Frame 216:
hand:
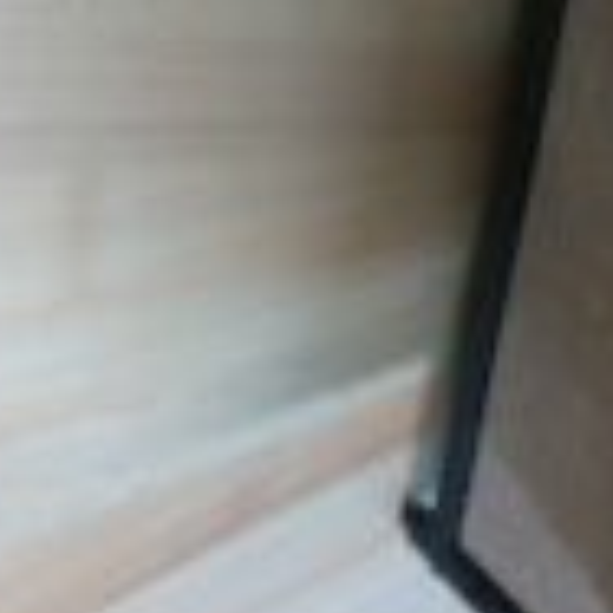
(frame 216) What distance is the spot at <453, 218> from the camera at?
44.4 cm.
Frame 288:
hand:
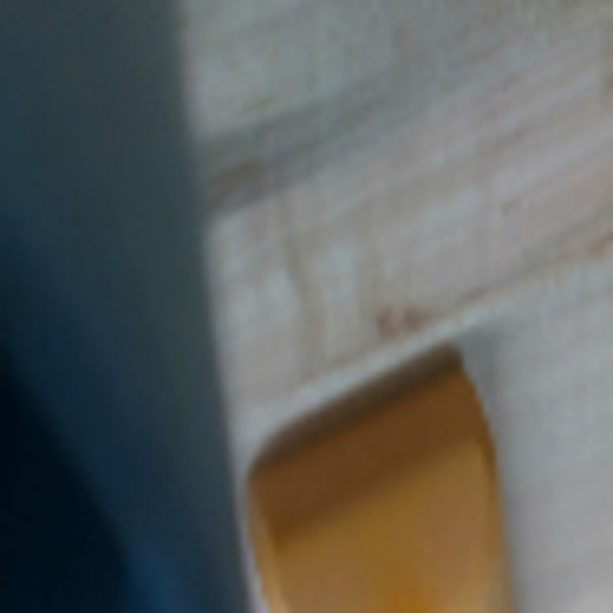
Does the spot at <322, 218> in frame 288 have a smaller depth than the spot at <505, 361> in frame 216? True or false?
True.
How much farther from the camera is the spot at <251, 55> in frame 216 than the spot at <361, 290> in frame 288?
17.4 cm.
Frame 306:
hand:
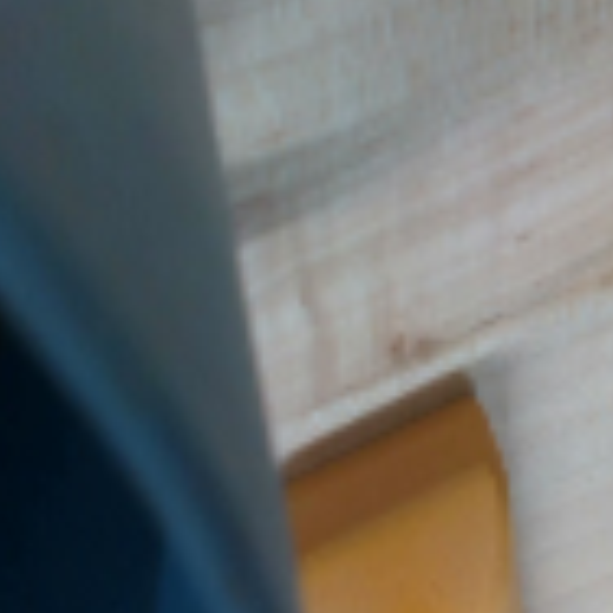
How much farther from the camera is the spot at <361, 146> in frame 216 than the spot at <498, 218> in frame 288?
23.6 cm.
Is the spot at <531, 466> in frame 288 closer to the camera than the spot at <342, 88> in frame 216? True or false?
True.
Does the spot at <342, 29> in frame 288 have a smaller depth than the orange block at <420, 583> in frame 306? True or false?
True.
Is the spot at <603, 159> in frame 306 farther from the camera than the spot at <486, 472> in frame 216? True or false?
False.
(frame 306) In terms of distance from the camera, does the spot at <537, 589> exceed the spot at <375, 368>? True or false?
True.
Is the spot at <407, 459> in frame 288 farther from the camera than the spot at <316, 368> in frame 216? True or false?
False.
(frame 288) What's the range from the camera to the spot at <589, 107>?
13.3 cm.
